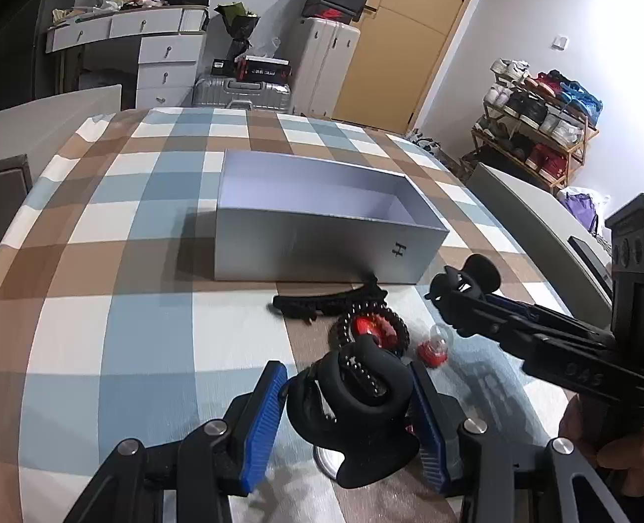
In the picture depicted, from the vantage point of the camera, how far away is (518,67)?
119.2 centimetres

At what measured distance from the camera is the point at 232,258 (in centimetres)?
20.9

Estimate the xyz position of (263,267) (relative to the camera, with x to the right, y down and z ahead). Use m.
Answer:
(-0.043, 0.004, 0.221)

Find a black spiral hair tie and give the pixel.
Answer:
(401, 329)

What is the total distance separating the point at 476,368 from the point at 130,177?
1.333 feet

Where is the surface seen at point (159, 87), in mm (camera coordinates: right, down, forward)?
(-891, -965, 1296)

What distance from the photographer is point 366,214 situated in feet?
1.081

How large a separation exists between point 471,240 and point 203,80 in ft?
4.600

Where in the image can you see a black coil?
(370, 328)

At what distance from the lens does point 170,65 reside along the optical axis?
1.230 m

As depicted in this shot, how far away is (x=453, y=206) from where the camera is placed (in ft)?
1.490

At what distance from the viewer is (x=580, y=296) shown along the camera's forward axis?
352mm

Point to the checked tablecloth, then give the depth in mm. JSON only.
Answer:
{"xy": [96, 303], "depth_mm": 175}

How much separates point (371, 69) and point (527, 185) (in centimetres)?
187.8

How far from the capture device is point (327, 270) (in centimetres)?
24.0

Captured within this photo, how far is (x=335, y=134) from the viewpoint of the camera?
55.9 centimetres

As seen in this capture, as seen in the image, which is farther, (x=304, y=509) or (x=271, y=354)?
(x=271, y=354)

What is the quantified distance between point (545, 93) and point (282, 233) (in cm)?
166.2

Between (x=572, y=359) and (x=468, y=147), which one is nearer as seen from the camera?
(x=572, y=359)

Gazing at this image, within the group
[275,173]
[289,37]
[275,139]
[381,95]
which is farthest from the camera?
[381,95]
